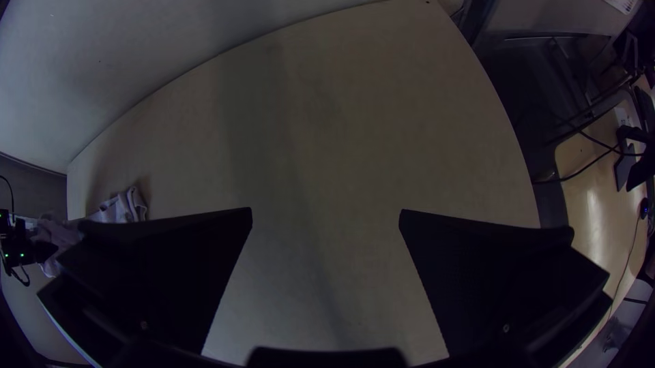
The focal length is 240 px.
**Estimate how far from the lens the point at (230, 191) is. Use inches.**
Somewhere near 12.0 inches.

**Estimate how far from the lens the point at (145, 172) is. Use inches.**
Somewhere near 13.5 inches.

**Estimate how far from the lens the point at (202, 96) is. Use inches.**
Somewhere near 13.9 inches.

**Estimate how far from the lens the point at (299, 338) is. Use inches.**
Somewhere near 9.6 inches.

